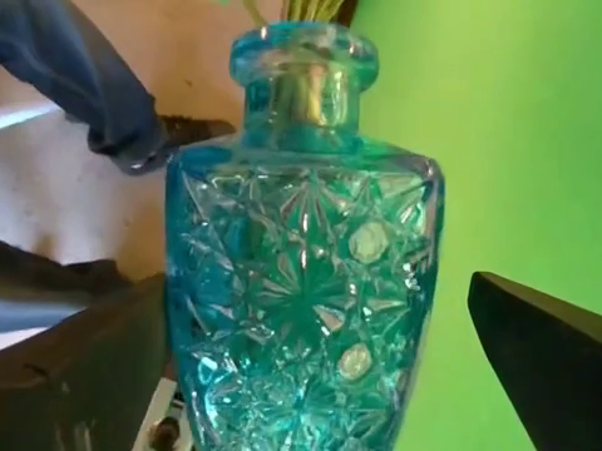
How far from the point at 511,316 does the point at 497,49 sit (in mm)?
130

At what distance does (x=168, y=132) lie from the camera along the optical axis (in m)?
0.993

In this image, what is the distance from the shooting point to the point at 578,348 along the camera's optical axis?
7.4 centimetres

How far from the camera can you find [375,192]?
0.276 feet

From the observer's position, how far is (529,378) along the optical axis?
0.087 metres

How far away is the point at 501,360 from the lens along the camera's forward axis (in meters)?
0.096

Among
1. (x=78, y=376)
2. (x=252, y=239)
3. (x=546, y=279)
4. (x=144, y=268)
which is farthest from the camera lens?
(x=144, y=268)

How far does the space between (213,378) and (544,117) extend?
16.8 cm

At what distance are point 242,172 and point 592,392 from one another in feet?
0.250

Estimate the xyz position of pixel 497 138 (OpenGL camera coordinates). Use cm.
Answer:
(8.2, 3.6, -17.0)

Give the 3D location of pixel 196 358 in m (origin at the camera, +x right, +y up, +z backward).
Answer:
(-0.023, -0.030, -0.089)

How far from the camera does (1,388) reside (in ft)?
0.159

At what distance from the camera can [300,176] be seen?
3.20 inches

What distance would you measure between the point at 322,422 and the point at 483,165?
4.98 inches

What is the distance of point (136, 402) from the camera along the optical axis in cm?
8.1

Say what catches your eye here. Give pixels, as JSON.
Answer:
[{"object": "blue cut-glass vase", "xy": [296, 238]}]

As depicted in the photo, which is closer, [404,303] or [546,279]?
[404,303]

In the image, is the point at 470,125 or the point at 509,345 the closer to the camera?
the point at 509,345
